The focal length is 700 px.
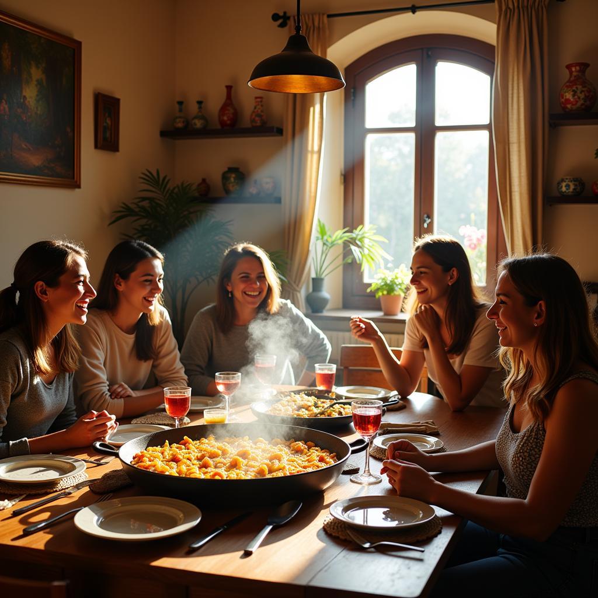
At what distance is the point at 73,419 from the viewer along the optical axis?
7.72 ft

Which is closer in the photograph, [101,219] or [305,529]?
[305,529]

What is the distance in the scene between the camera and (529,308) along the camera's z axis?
1.75 meters

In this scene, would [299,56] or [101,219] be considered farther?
[101,219]

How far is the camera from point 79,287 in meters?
2.25

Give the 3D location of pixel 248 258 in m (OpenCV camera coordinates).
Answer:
(-0.23, -0.19, 3.24)

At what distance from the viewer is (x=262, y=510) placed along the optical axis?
1.54m

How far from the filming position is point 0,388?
1989mm

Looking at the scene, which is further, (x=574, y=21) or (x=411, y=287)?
(x=574, y=21)

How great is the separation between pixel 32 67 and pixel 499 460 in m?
3.25

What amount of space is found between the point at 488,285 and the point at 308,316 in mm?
1249

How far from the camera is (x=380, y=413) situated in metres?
1.79

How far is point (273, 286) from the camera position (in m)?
3.27

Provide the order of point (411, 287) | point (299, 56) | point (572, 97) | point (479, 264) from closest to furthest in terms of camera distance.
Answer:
point (299, 56), point (411, 287), point (572, 97), point (479, 264)

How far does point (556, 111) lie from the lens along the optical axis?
14.1 ft

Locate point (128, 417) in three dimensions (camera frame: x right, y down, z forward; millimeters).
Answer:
(-587, 410, 2418)

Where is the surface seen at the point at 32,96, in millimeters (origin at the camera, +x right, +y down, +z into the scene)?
(-1444, -1102, 3805)

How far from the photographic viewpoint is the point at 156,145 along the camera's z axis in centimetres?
507

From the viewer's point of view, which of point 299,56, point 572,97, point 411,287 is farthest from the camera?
point 572,97

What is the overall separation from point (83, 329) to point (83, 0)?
2.53 meters

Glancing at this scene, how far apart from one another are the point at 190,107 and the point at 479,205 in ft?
7.30

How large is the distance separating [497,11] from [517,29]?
163mm

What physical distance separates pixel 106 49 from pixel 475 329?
3061 mm
